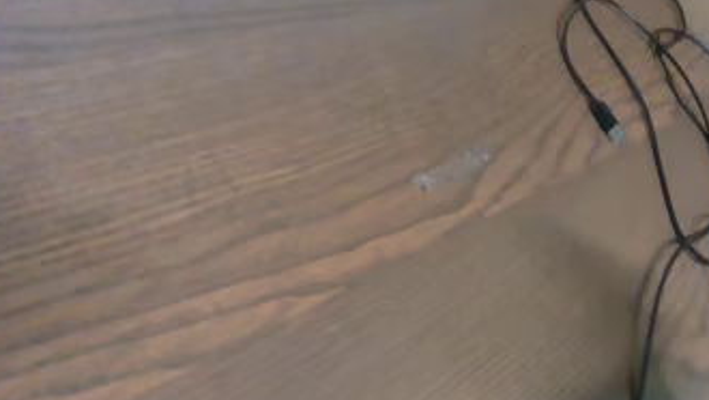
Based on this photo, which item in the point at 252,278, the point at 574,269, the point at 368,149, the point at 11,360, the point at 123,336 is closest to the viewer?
the point at 11,360

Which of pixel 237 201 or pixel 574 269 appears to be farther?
pixel 574 269

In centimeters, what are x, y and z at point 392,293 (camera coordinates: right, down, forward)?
(2.5, 6.0, 44.8)

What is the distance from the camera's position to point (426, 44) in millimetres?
586

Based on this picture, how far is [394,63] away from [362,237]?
0.542 feet

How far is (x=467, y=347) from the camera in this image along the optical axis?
0.452m

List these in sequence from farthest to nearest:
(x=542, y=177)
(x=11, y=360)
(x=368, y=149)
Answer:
(x=542, y=177) > (x=368, y=149) > (x=11, y=360)

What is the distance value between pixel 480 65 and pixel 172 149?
288mm

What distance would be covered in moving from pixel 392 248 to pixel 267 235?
85 millimetres

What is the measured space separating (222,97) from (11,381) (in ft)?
0.685

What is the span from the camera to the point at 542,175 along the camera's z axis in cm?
57.1

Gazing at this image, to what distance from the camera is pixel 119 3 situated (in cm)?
46.8

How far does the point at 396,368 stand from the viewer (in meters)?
0.421

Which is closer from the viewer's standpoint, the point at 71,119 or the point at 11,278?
the point at 11,278

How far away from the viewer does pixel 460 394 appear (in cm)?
43.2

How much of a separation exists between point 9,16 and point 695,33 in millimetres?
742

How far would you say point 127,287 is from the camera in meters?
0.379

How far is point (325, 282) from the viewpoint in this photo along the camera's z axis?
0.431 metres

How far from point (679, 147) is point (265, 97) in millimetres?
447

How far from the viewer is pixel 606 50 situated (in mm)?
715

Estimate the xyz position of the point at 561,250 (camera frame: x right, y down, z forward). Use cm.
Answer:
(16.5, 4.0, 53.8)

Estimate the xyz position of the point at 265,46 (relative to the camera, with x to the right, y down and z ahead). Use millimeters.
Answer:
(-59, -106, 505)

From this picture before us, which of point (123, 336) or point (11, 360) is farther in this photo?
point (123, 336)
